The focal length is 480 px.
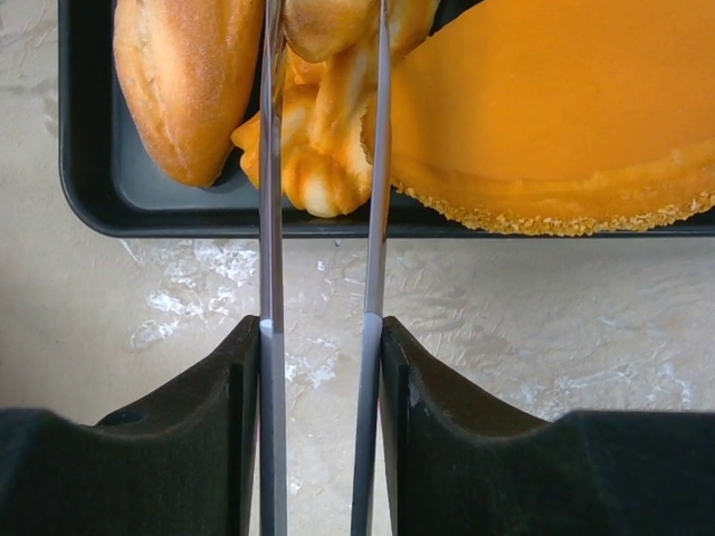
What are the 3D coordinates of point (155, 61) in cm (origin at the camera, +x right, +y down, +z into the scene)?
(-8.8, -9.0, 20.5)

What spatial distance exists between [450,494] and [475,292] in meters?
0.18

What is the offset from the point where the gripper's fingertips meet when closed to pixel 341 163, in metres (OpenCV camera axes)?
(0.003, -0.065, 0.071)

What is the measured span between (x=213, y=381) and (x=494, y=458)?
0.194 ft

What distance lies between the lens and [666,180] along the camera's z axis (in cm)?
15.5

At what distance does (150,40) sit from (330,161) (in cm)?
9.4

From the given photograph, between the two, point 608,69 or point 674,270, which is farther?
point 674,270

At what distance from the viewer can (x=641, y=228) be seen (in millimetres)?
173

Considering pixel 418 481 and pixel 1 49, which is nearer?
pixel 418 481

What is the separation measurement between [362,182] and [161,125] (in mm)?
96

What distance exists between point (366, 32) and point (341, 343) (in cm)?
14.2

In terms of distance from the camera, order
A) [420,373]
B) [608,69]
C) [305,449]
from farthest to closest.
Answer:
[305,449], [608,69], [420,373]

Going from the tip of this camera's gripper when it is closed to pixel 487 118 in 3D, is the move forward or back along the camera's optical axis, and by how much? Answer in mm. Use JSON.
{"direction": "forward", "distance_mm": 21}

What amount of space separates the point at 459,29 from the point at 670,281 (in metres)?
0.14

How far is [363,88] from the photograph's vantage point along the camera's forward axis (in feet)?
0.69

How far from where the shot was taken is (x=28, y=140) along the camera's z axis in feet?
0.90

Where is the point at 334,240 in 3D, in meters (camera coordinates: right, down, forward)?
(-0.012, -0.014, 0.242)

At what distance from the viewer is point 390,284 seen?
23.7 cm

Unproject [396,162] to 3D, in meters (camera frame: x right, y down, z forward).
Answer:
(0.014, -0.039, 0.182)

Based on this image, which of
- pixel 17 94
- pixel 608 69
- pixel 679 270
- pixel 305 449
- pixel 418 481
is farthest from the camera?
pixel 17 94

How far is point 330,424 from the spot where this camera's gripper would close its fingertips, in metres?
0.11

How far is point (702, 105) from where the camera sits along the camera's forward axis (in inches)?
5.93

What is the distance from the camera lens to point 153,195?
0.850 ft

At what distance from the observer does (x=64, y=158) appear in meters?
0.24

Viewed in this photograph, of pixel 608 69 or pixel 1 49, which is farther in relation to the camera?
pixel 1 49

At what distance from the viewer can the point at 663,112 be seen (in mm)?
153

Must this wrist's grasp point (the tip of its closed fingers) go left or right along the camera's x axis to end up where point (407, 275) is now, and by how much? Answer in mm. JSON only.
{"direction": "right", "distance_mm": 35}
